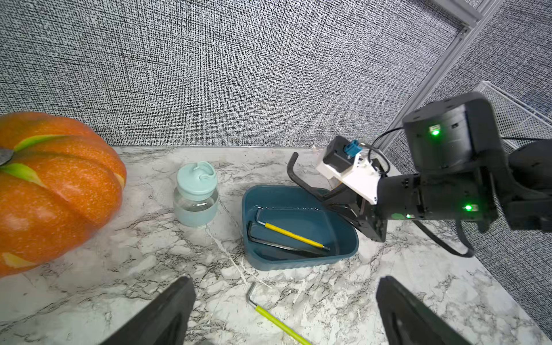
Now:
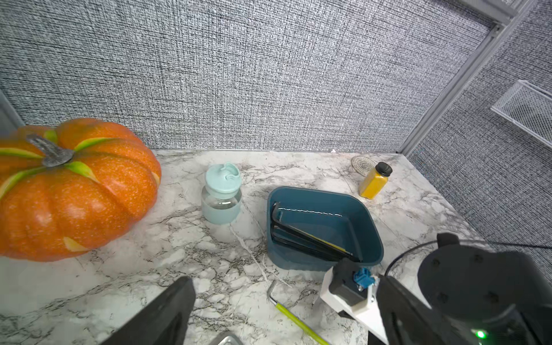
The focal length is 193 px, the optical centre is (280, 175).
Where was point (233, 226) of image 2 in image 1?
[210, 227]
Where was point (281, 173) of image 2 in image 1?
[261, 171]
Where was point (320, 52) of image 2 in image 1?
[298, 46]
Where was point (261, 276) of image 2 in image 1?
[240, 279]
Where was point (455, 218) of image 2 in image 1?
hidden
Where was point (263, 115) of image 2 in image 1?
[240, 109]
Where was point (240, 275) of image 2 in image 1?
[217, 279]
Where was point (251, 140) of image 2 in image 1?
[229, 136]
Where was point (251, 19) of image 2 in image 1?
[225, 6]
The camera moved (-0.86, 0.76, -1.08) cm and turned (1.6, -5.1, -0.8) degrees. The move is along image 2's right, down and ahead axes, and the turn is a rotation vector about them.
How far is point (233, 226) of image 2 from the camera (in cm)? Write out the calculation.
Match in image 1: (210, 227)
Lens distortion: small
Corrected for the turn = (210, 227) rotated by (-1.6, 5.1, 0.8) degrees = (228, 230)
Disparity in x = 228 - 233 = -5 px, too small to triangulate
Depth by eye ≈ 40.5 cm
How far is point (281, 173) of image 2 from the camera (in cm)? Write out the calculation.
Match in image 1: (261, 171)
Lens distortion: small
Corrected for the turn = (261, 171) rotated by (-1.6, 5.1, 0.8) degrees = (278, 176)
Disparity in x = 278 - 281 = -3 px, too small to triangulate
Depth by eye ≈ 54.7 cm
